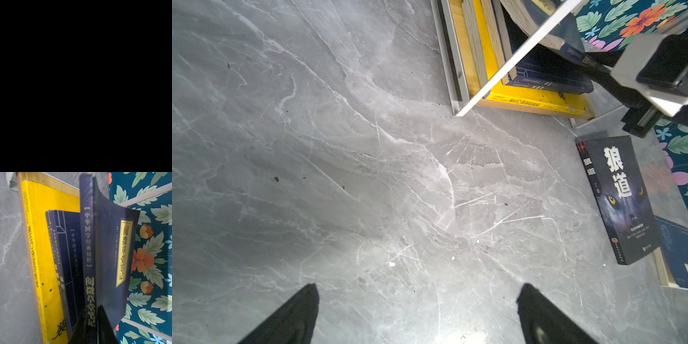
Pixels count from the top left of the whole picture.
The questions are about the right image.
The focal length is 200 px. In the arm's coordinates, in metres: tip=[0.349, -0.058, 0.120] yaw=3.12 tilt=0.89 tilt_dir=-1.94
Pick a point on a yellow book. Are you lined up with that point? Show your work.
Yellow book: pixel (534, 100)
Spot straight below the gripper: (370, 280)
Gap right in the picture ≈ 0.195 m
Gap up in the picture ≈ 0.207 m
Picture right, in the arm's axes = (cos(yaw), sin(yaw)) = (cos(3.12), sin(3.12)) = (-1.000, 0.022)
Picture up, in the arm's axes = (-sin(yaw), cos(yaw)) = (-0.022, -1.000)
Move = gap right × picture right + gap up × picture up = 0.195 × (-1.000, 0.022) + 0.207 × (-0.022, -1.000) = (-0.200, -0.203) m
Goal = tip + move = (0.349, -0.058) + (-0.200, -0.203) = (0.149, -0.261) m
Distance to move = √((-0.200)² + (-0.203)²) = 0.285 m
Lined up (within 0.02 m)? 0.285 ≥ 0.02, so no
